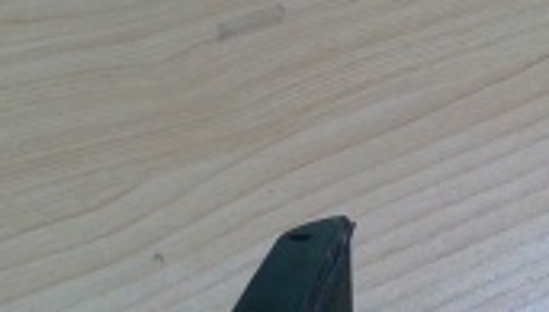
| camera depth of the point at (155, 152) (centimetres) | 19 |
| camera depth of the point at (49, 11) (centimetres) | 25 |
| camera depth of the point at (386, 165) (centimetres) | 17 |
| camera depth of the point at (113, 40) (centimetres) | 23 |
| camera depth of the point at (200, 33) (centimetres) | 23 |
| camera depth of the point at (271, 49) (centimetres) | 22 |
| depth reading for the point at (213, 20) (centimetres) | 23 |
